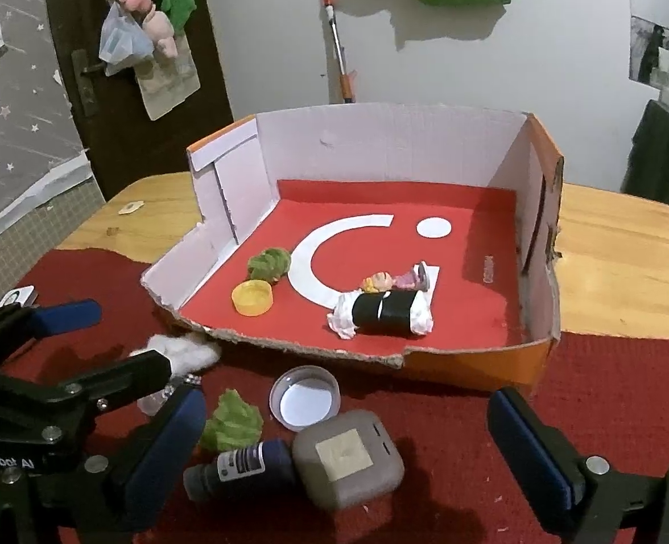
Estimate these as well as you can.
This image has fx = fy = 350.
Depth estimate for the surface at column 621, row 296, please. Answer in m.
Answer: 0.219m
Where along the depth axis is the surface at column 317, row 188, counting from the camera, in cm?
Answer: 37.4cm
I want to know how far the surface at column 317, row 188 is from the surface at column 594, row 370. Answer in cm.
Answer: 31.3cm
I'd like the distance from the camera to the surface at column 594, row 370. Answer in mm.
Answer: 173mm
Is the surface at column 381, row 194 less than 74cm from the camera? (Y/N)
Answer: Y
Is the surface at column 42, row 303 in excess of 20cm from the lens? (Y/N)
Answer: Y
